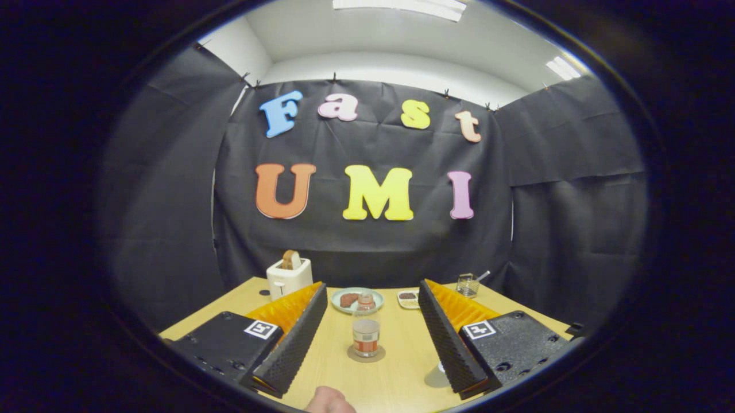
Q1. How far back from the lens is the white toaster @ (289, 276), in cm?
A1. The camera is 52.2cm from the white toaster @ (289, 276).

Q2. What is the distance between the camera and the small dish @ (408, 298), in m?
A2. About 0.655m from the camera.

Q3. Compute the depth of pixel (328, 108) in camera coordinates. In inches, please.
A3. Approximately 35.9in.

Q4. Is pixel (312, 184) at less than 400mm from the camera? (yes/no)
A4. No.

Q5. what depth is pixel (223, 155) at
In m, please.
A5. Depth: 0.728m.

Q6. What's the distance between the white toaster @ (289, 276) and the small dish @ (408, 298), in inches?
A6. Somewhere around 17.7in.

